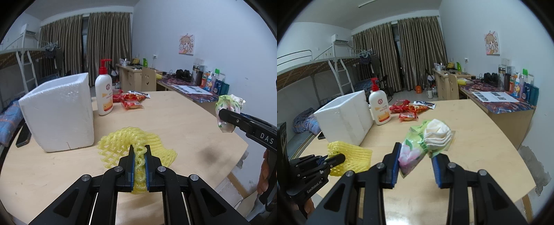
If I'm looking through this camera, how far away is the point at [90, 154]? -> About 229 mm.
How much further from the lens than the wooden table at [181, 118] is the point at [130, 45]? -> About 2549 mm.
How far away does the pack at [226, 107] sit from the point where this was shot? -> About 133 mm.
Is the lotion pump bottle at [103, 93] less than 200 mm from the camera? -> No.
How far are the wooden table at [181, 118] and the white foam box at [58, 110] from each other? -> About 399 mm.
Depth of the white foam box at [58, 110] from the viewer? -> About 170 mm.
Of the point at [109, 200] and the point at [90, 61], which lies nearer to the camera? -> The point at [109, 200].
